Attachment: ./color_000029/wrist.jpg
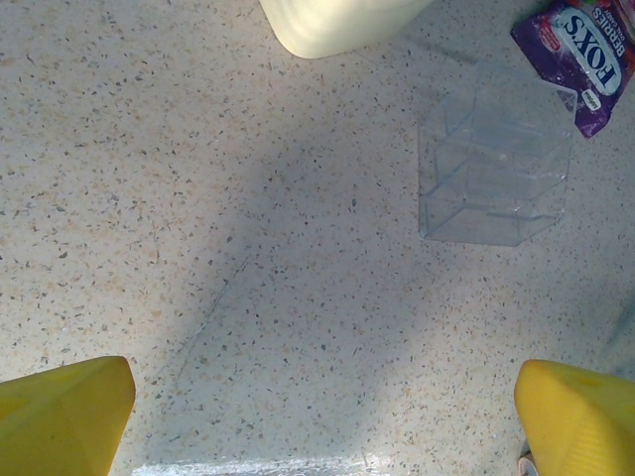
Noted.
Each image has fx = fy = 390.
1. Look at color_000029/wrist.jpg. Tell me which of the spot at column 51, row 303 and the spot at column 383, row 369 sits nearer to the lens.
spot at column 51, row 303
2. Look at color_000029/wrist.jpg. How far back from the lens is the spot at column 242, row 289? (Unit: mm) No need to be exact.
248
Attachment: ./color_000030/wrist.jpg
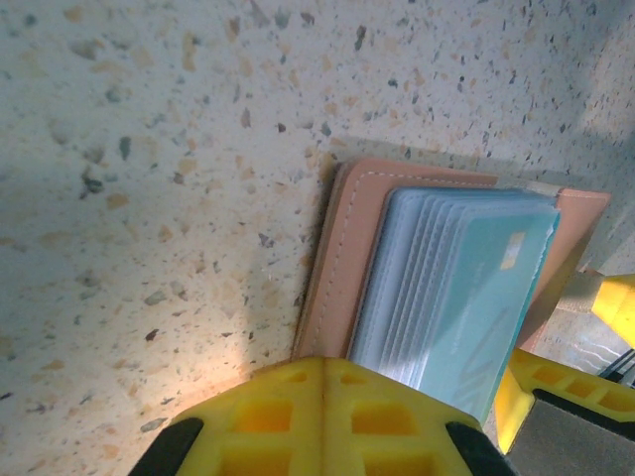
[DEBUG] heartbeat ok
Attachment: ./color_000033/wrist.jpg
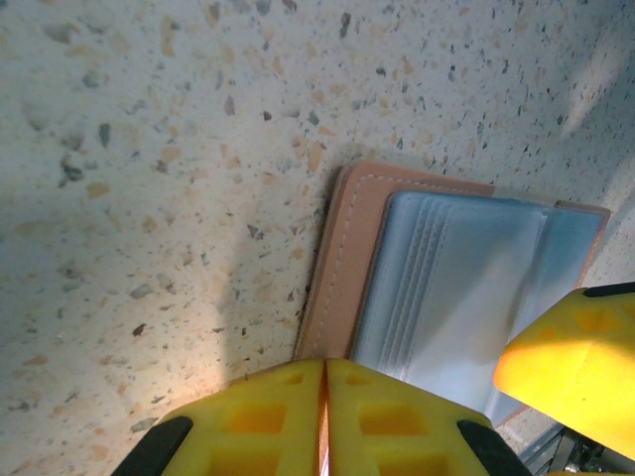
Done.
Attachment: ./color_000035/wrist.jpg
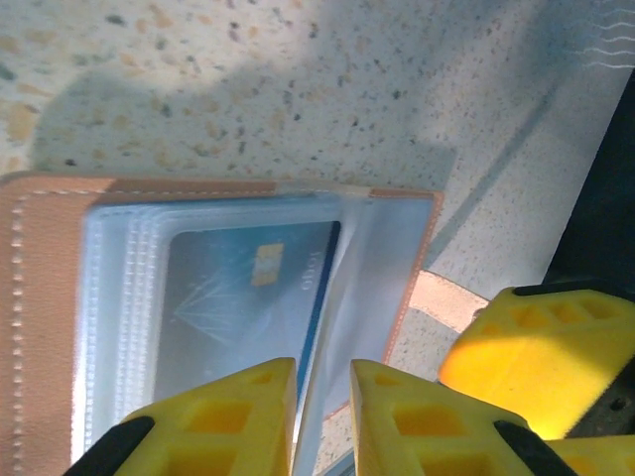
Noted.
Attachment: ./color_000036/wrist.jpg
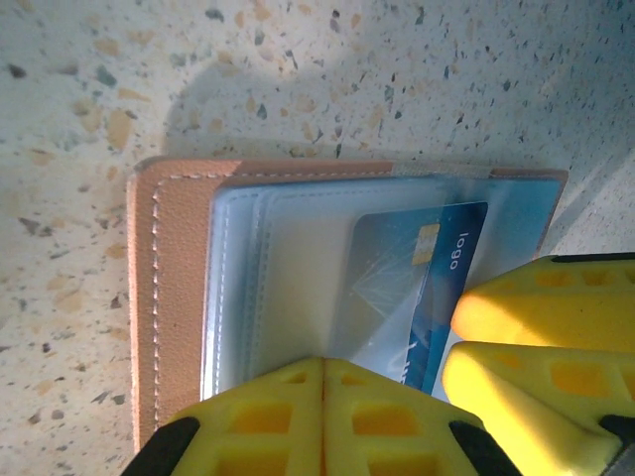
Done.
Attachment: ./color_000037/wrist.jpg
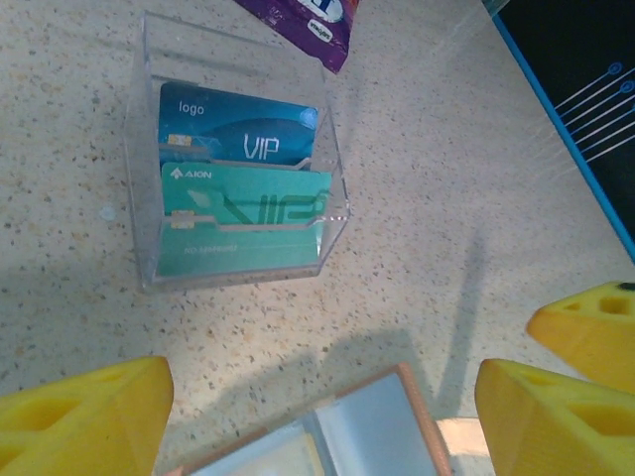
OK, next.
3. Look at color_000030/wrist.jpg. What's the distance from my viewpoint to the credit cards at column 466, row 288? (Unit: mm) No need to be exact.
96
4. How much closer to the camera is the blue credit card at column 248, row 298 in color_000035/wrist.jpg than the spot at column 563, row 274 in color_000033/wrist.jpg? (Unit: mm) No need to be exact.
55
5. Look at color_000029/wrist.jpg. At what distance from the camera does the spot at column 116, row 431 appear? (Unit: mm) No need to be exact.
88
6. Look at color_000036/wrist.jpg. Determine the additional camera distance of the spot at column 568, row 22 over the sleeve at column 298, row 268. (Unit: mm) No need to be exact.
42
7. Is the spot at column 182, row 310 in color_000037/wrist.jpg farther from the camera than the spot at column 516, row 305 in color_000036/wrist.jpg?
yes
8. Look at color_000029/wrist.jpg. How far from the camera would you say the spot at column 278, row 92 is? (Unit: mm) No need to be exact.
271
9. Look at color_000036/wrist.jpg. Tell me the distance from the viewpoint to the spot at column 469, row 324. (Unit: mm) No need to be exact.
124
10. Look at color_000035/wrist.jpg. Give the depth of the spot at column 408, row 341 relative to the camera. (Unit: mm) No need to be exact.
232
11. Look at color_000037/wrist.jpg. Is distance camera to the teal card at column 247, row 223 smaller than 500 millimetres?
yes
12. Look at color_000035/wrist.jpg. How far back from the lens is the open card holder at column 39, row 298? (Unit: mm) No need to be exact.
72
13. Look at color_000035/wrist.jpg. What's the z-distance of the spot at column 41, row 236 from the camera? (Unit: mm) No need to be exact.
68
